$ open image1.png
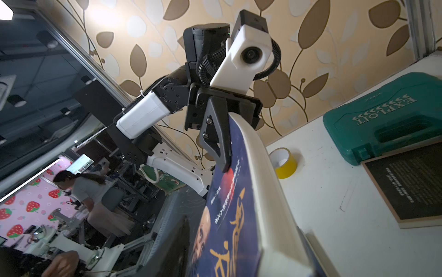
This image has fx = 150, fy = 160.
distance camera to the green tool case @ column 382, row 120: 14.7 inches
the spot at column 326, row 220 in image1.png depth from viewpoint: 14.0 inches
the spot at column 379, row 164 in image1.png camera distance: 13.9 inches
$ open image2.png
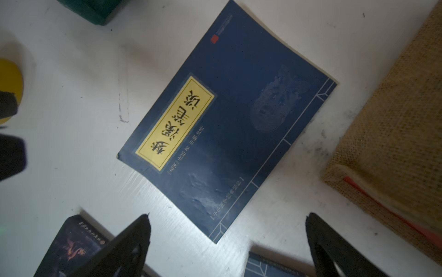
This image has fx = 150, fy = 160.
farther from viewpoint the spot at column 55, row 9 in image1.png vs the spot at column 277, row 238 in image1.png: The spot at column 55, row 9 in image1.png
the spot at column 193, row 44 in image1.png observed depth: 10.0 inches
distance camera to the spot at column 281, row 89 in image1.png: 25.6 inches
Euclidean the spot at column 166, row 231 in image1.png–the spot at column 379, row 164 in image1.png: 32.8 inches
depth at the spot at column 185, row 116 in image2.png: 6.5 inches
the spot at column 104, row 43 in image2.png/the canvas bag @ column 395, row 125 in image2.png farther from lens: The spot at column 104, row 43 in image2.png
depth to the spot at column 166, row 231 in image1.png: 29.3 inches
